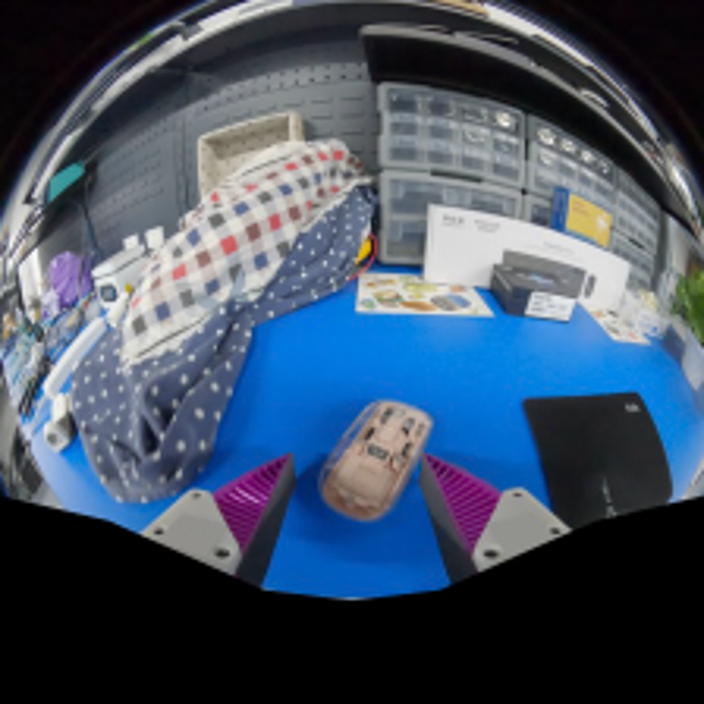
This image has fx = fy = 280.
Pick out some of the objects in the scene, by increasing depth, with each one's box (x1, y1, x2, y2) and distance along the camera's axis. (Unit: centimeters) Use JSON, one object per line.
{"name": "polka dot checkered cloth", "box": [72, 176, 377, 503], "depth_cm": 19.8}
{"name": "small black box", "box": [490, 261, 585, 321], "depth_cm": 36.4}
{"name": "white cardboard box", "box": [424, 204, 632, 311], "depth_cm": 42.6}
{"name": "printed paper card", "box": [355, 273, 493, 317], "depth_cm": 43.9}
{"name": "clear plastic drawer cabinet", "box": [380, 173, 522, 264], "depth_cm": 44.4}
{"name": "beige woven basket", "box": [198, 113, 305, 195], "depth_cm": 50.8}

